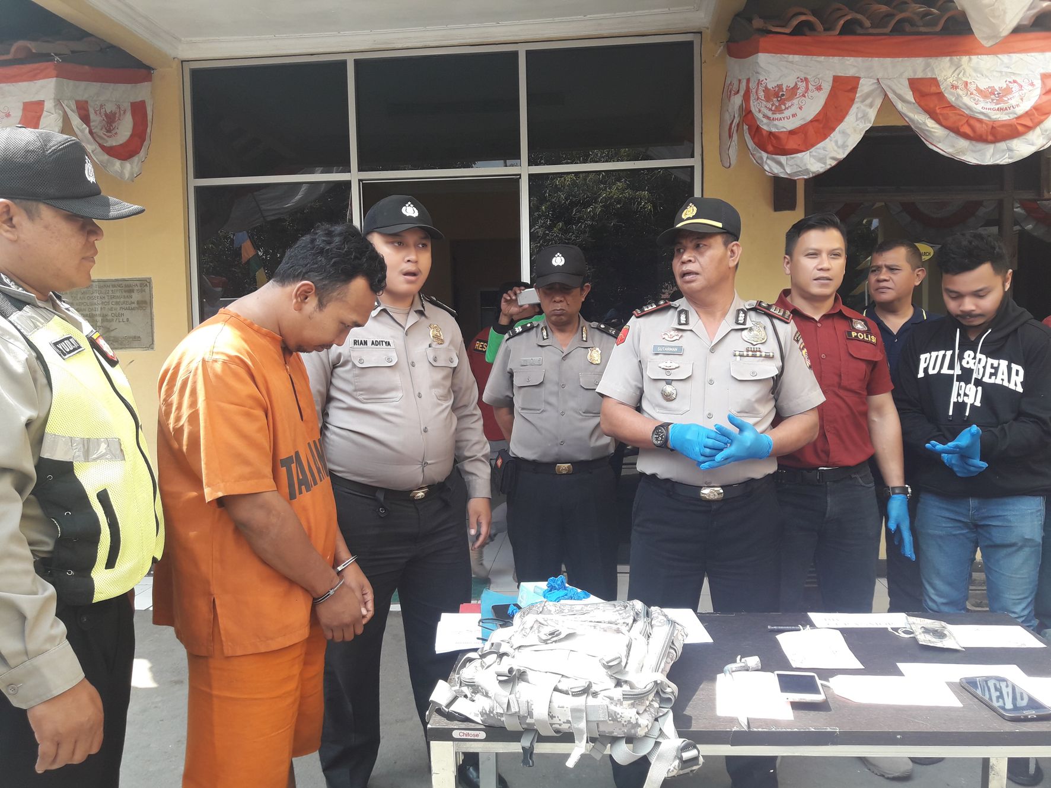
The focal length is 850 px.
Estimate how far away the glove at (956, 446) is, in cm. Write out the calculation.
Edge pixels: (925, 444), (980, 447)
Actual span: about 16.0 cm
Apparent span = sqrt((980 - 925)^2 + (447 - 444)^2) = 55 px
Distance = focal length * actual span / apparent span = 850 * 16.0 / 55 = 247.3 cm
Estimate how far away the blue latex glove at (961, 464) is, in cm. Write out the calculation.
Edge pixels: (941, 456), (988, 466)
Actual span: about 14.0 cm
Apparent span = sqrt((988 - 941)^2 + (466 - 456)^2) = 48 px
Distance = focal length * actual span / apparent span = 850 * 14.0 / 48 = 247.9 cm
